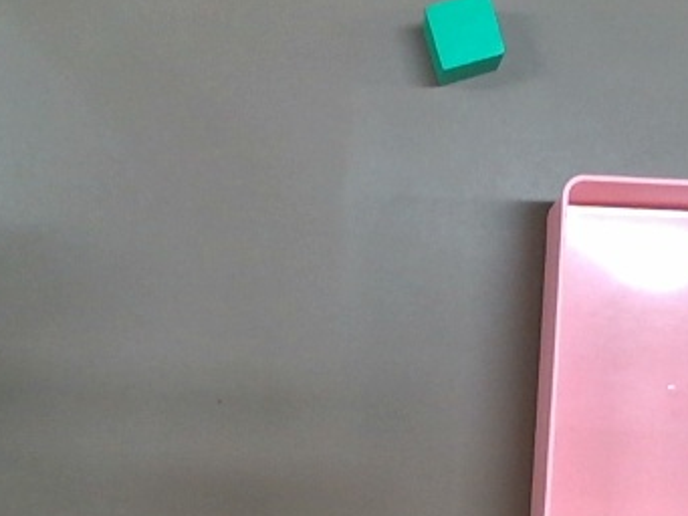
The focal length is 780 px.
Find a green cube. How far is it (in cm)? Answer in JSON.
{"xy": [463, 29], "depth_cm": 57.5}
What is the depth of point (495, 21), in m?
0.574
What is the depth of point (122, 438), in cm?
65.4
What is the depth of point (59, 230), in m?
0.638
